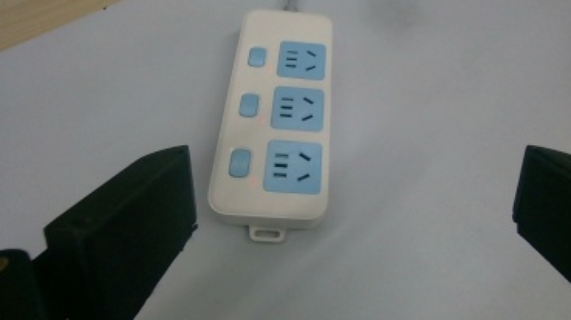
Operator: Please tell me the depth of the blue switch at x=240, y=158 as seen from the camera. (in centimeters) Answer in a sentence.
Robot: The distance between the lens and the blue switch at x=240, y=158 is 21 centimeters.
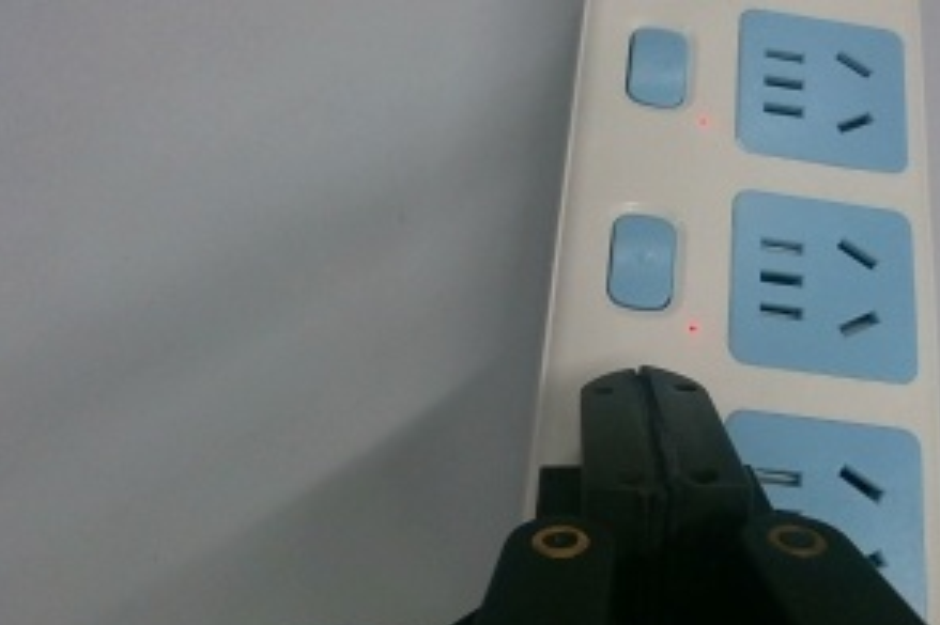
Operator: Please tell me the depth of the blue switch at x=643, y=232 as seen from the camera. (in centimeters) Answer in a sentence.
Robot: The distance between the lens and the blue switch at x=643, y=232 is 12 centimeters.
